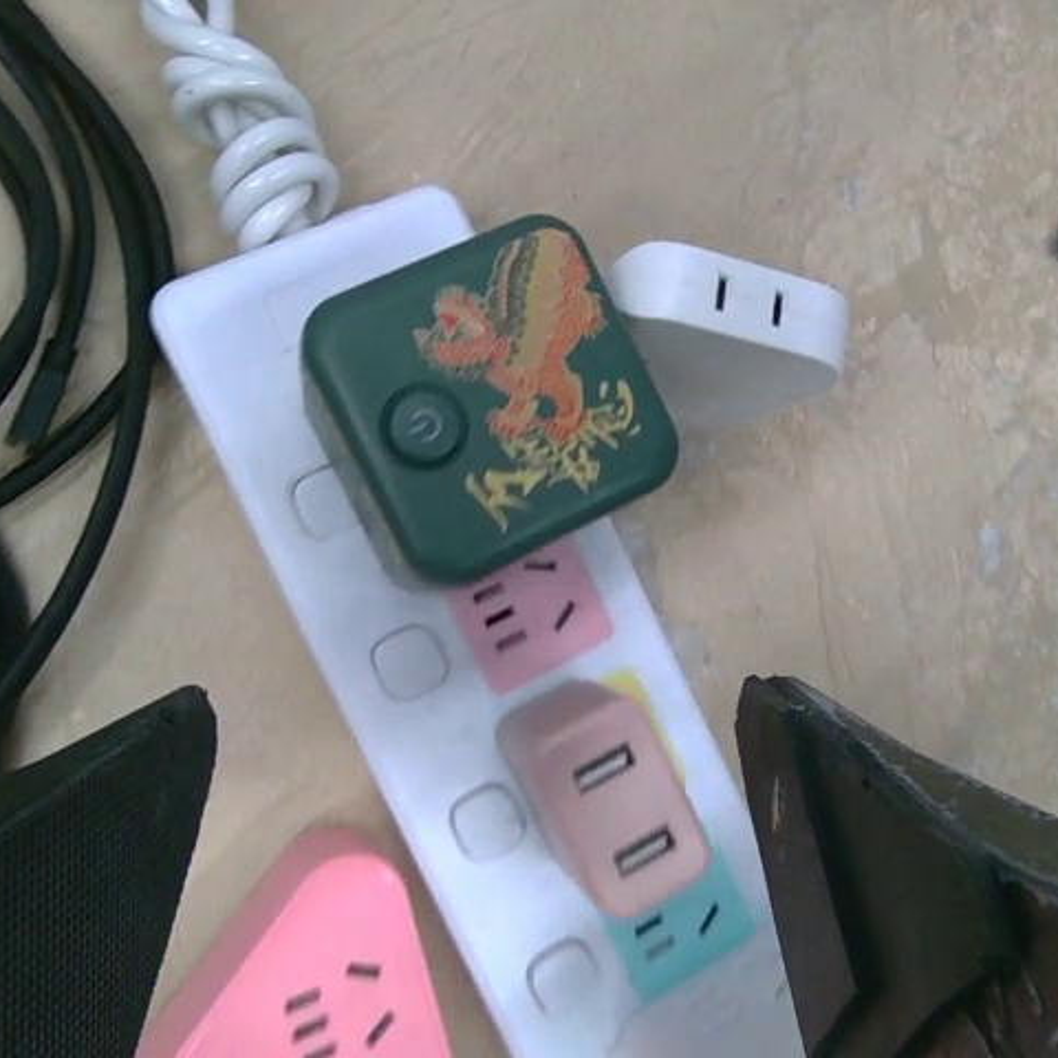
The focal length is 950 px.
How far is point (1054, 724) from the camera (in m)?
0.292
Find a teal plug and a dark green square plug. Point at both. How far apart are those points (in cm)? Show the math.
Teal plug: pixel (673, 942), depth ~ 22.9 cm
Dark green square plug: pixel (483, 408), depth ~ 16.7 cm
Gap across the image ~ 12.8 cm
Depth gap = 22.9 - 16.7 = 6.2 cm
Distance = sqrt(gap across the image**2 + depth gap**2) = sqrt(12.8**2 + 6.2**2) = 14.2 cm
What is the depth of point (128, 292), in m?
0.231
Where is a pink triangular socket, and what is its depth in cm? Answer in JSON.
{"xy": [309, 979], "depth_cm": 20.6}
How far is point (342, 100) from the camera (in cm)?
25.6
